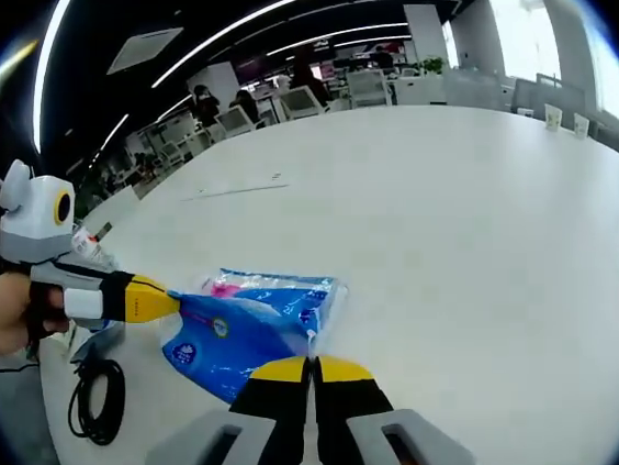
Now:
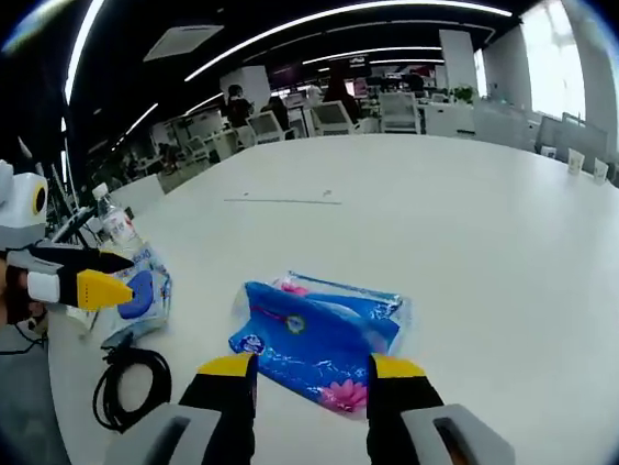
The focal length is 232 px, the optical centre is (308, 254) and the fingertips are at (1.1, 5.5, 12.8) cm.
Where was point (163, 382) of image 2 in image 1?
[117, 390]
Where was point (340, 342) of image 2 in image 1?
[260, 343]
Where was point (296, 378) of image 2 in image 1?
[224, 385]
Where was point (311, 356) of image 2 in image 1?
[235, 360]
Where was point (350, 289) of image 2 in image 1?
[282, 279]
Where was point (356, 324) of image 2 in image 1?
[272, 323]
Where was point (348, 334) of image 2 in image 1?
[266, 334]
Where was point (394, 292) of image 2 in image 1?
[325, 276]
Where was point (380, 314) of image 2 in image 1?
[301, 308]
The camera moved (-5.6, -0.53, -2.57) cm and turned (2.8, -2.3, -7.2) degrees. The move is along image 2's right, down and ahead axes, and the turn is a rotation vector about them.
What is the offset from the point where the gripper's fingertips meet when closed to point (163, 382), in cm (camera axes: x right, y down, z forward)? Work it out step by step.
Same point in image 1: (117, 390)
Lens distortion: too large to triangulate
Estimated depth: about 16.2 cm
Right of the camera: about -13.6 cm
Down from the camera: about 12.1 cm
From the fingertips = (right, down, depth) - fingertips = (-13.6, 12.1, 16.2) - (1.1, 5.5, 12.8) = (-14.7, 6.6, 3.4) cm
Would the fingertips close on that exact spot? no
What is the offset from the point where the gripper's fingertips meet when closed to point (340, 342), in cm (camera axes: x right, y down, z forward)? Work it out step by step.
Same point in image 1: (260, 343)
Lens distortion: small
Corrected for the turn = (260, 343) rotated by (-2.8, 2.3, 7.2) degrees = (257, 349)
Shift in x = 257 - 340 = -83 px
Pixels from centre = 257 - 308 = -51 px
Depth = (focal length * move right - pixels from centre * move ahead) / shift = (232 * (-5.6) - (-51) * (-2.57)) / (-83) = (-1299.2 - 131.07) / (-83) = -1430.27 / (-83) = 17.2 cm
Right of the camera: about 2.6 cm
Down from the camera: about 6.9 cm
From the fingertips = (right, down, depth) - fingertips = (2.6, 6.9, 17.2) - (1.1, 5.5, 12.8) = (1.5, 1.4, 4.4) cm
Would the fingertips close on that exact spot? no
